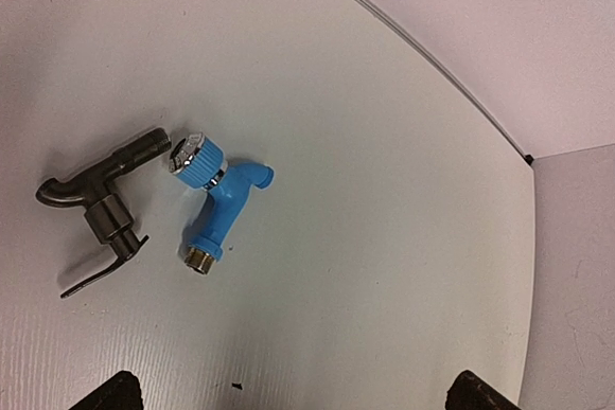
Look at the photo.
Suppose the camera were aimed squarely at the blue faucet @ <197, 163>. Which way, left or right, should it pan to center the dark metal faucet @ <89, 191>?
left
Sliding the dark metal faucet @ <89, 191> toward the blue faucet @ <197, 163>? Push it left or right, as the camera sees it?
right
